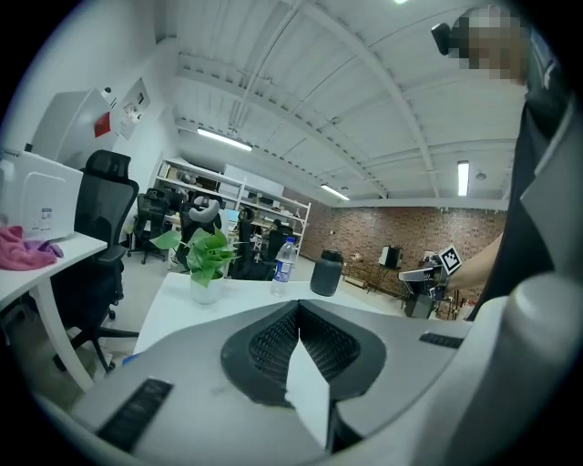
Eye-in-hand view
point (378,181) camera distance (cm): 332.3
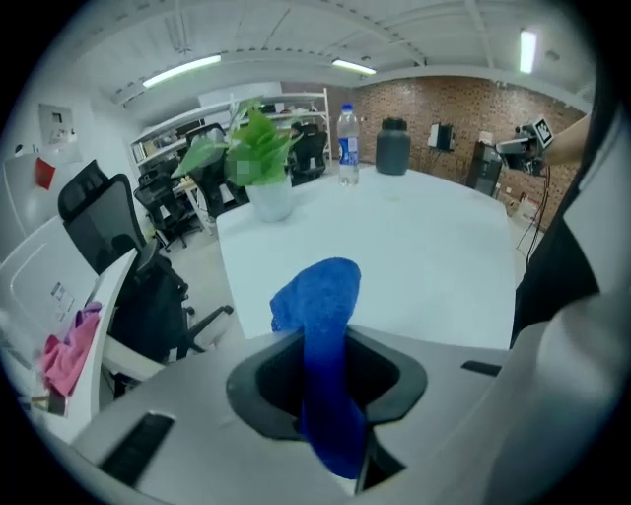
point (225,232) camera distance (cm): 30.9
